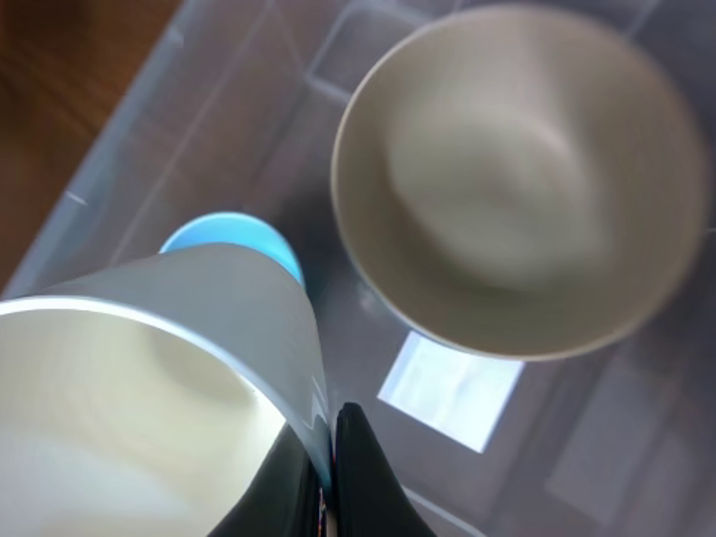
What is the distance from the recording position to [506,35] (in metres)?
0.240

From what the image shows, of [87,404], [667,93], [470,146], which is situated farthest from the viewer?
[470,146]

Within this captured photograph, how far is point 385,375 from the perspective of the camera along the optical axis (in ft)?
1.018

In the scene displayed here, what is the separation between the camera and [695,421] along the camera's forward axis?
30.9 cm

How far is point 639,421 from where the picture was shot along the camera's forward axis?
309mm

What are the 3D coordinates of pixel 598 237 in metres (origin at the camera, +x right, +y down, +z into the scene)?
(0.127, -0.016, 0.265)

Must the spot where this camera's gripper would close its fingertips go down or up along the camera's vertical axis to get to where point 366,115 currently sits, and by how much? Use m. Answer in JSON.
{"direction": "up", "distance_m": 0.112}

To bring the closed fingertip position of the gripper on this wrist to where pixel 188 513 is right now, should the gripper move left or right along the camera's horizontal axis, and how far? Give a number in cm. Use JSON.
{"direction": "left", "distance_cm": 3.8}

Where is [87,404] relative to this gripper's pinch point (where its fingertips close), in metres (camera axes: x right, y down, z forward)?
(-0.065, 0.002, 0.030)

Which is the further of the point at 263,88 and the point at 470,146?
the point at 263,88

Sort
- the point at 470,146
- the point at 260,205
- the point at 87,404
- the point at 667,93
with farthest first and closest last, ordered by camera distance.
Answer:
1. the point at 260,205
2. the point at 470,146
3. the point at 667,93
4. the point at 87,404

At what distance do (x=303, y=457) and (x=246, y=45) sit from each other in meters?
0.330

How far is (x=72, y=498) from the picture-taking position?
11.3cm

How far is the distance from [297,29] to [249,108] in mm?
67

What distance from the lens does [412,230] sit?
0.952ft

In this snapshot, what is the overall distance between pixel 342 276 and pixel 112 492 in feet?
0.695

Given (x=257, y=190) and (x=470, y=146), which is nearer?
(x=470, y=146)

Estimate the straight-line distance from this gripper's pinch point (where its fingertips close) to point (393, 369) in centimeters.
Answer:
22.0

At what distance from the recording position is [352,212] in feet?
0.786

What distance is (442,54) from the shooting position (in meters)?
0.247

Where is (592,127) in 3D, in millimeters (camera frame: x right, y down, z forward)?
(121, -73, 259)

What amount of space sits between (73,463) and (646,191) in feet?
0.851

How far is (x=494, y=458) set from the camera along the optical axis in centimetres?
30.5

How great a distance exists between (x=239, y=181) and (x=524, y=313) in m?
0.199

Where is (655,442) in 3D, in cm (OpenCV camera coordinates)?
(18.1, 10.6, 30.8)

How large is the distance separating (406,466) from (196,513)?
0.655ft

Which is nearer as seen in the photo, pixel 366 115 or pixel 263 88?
pixel 366 115
